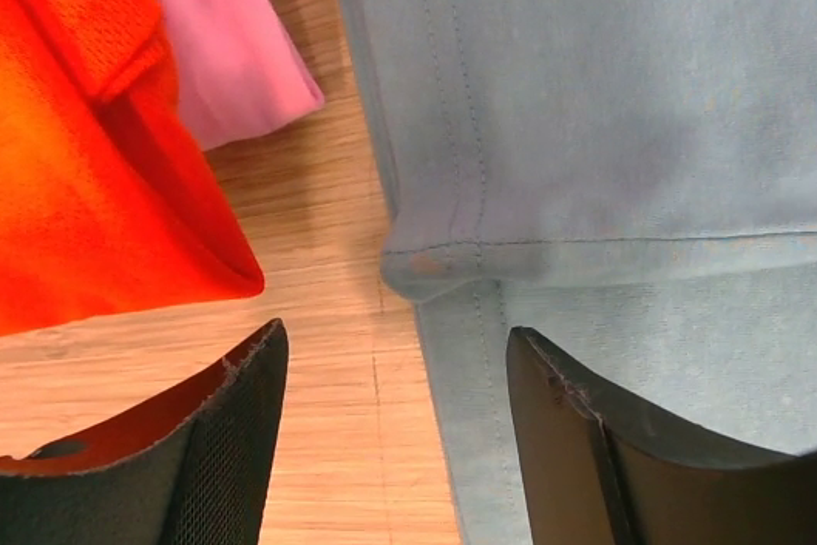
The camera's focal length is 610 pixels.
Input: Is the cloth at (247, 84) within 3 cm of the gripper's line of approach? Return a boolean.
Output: false
